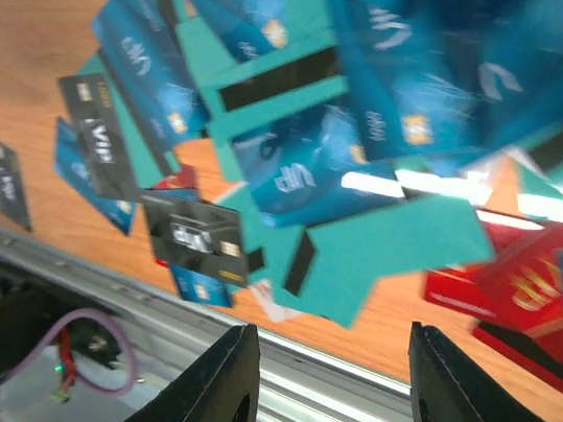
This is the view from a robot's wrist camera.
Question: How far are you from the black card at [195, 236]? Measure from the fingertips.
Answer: 19.2 centimetres.

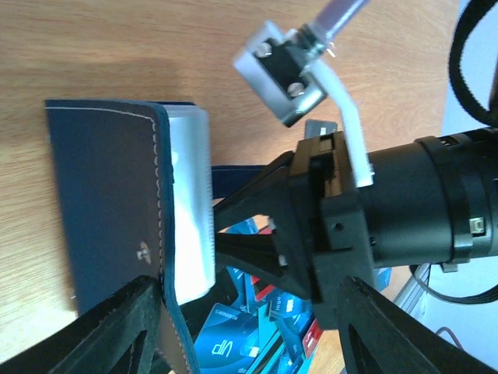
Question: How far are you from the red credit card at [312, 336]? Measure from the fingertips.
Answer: 26.9 centimetres.

